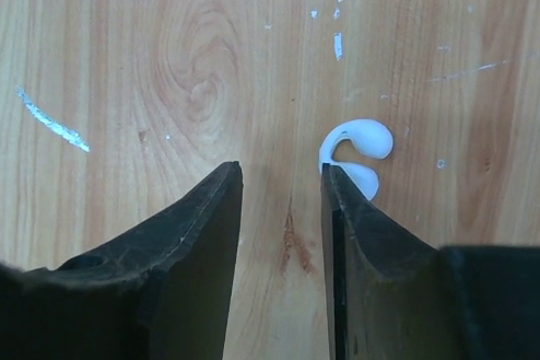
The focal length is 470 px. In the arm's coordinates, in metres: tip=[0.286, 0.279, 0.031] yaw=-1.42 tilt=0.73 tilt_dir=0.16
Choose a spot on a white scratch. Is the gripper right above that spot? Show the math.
White scratch: pixel (57, 128)
Going straight down, the gripper lands at: (280, 162)
Offset right in the image ≈ -0.082 m
Offset up in the image ≈ 0.011 m
Image right, in the arm's axes = (cos(yaw), sin(yaw)) = (cos(-1.42), sin(-1.42)) = (0.150, -0.989)
Image up, in the arm's axes = (-sin(yaw), cos(yaw)) = (0.989, 0.150)
Move = offset right × image right + offset up × image up = -0.082 × (0.150, -0.989) + 0.011 × (0.989, 0.150) = (-0.001, 0.083) m
Target = tip + move = (0.286, 0.279) + (-0.001, 0.083) = (0.285, 0.362) m
Distance to move = √((-0.001)² + 0.083²) = 0.083 m
Lined up (within 0.02 m)? 0.083 ≥ 0.02, so no
